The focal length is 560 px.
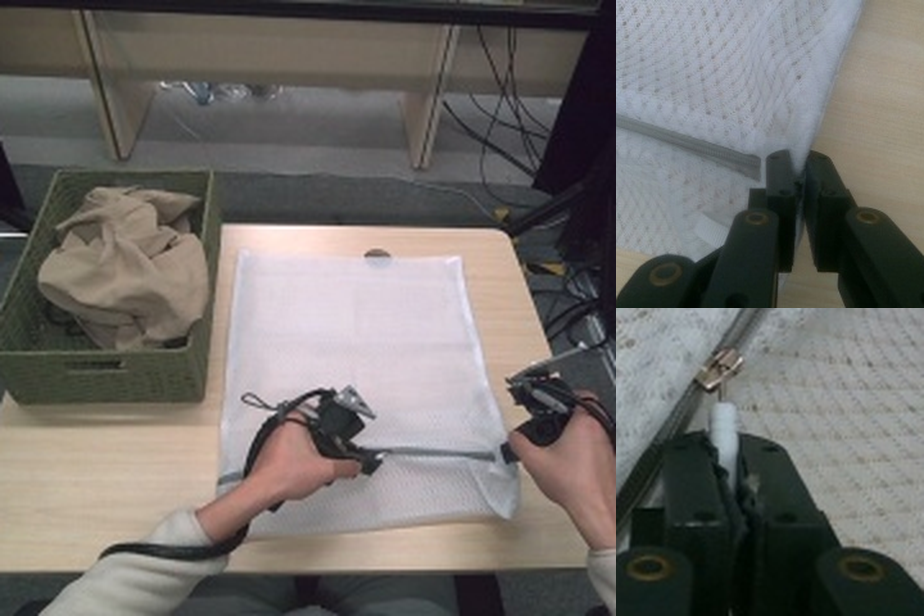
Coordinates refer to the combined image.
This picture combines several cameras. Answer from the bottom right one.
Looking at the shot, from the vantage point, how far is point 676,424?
127 mm

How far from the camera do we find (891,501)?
162mm

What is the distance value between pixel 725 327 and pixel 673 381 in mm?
26

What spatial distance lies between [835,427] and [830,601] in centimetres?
10.1

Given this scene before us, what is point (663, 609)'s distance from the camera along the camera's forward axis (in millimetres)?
63

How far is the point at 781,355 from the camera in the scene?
6.43 inches

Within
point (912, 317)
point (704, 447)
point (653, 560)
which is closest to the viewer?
point (653, 560)

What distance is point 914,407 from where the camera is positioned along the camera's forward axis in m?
0.18

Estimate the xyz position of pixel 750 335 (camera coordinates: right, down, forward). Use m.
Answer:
(-0.006, -0.036, 0.156)

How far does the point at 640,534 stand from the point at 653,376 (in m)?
0.05

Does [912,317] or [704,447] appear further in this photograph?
[912,317]

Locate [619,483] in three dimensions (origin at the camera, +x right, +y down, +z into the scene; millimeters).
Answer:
(-32, 5, 115)

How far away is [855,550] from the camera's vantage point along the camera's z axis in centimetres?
7.7

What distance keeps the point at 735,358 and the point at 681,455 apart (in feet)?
0.15

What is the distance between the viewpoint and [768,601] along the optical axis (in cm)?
7.8

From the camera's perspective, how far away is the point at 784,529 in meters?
0.08

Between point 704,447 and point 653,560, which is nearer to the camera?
point 653,560

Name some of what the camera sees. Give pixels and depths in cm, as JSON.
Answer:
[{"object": "metal slider", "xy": [720, 368], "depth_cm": 13.7}]
